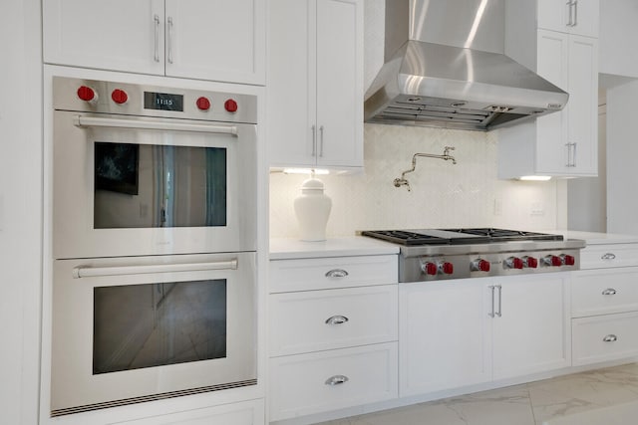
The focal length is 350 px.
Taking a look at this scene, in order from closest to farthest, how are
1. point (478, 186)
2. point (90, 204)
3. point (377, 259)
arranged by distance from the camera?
point (90, 204) < point (377, 259) < point (478, 186)

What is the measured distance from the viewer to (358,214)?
8.19 feet

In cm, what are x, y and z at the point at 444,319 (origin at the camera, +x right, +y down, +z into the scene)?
(71, 61, 197)

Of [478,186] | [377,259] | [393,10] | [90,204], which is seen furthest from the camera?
[478,186]

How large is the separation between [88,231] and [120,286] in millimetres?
257

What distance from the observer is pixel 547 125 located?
2518 mm

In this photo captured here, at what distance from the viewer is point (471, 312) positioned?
202cm

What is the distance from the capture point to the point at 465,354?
201 centimetres

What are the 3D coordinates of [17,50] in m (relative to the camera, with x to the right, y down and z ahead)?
(-1.15, -0.62, 1.32)

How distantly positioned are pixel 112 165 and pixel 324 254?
40.5 inches

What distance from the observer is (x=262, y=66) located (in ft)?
5.36

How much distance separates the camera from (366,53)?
235cm

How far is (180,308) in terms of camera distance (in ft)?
5.01

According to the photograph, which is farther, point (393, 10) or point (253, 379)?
point (393, 10)

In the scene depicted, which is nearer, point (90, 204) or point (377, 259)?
point (90, 204)

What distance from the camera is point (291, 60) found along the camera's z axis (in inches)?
77.0

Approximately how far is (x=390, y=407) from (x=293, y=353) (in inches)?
27.8

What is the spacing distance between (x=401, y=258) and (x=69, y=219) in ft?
5.09

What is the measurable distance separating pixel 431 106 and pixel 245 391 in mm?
1975

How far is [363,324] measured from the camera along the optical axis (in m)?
1.83

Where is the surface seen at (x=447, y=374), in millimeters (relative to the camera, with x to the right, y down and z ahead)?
(732, 928, 1979)

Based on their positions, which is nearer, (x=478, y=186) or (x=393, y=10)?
(x=393, y=10)

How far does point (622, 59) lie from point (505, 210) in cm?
162
